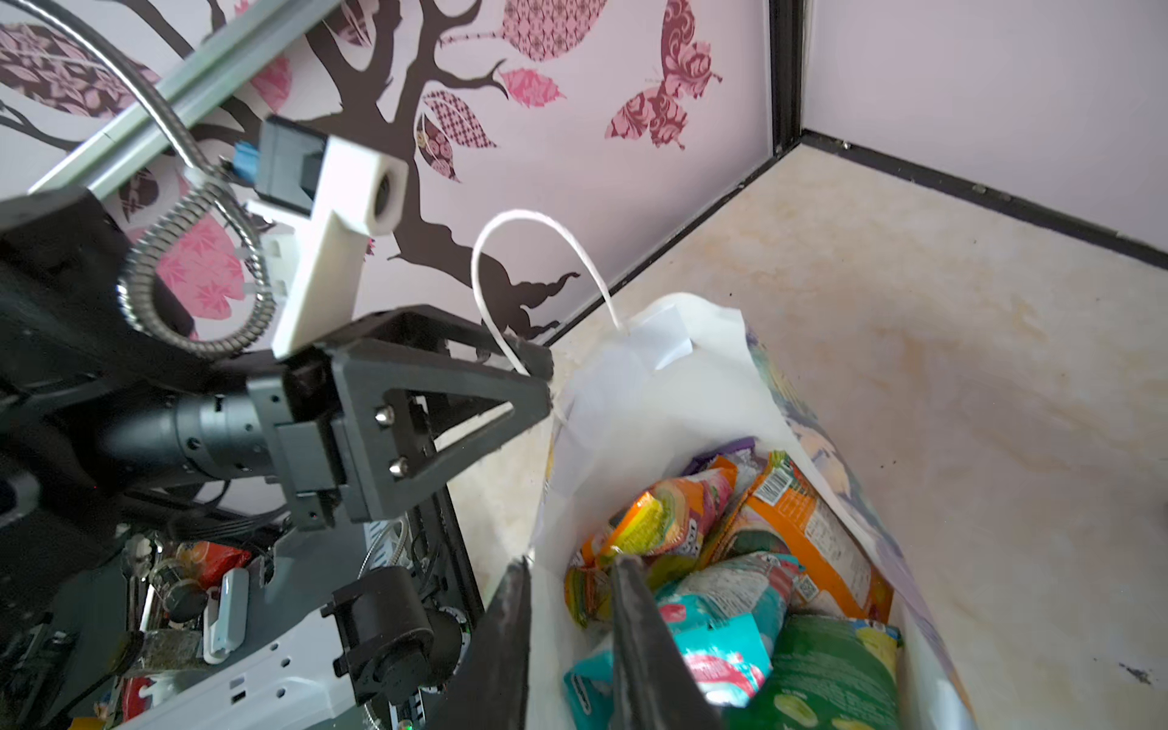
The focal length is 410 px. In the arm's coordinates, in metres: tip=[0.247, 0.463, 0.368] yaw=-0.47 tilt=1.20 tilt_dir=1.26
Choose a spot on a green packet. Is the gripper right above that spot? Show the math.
Green packet: pixel (829, 688)
Going straight down, the gripper lands at: (724, 674)
Error right in the image ≈ 0.064 m
Error up in the image ≈ -0.015 m
Image right, in the arm's axes = (cos(yaw), sin(yaw)) = (cos(-0.47), sin(-0.47)) = (0.892, -0.453)
Image up, in the arm's axes = (-sin(yaw), cos(yaw)) = (0.453, 0.892)
Move = error right × image right + error up × image up = 0.064 × (0.892, -0.453) + (-0.015) × (0.453, 0.892) = (0.050, -0.042) m
Goal = tip + move = (0.247, 0.463) + (0.050, -0.042) = (0.297, 0.421) m
Distance to move = √(0.050² + (-0.042)²) = 0.065 m
Lined up (within 0.02 m)? 0.065 ≥ 0.02, so no
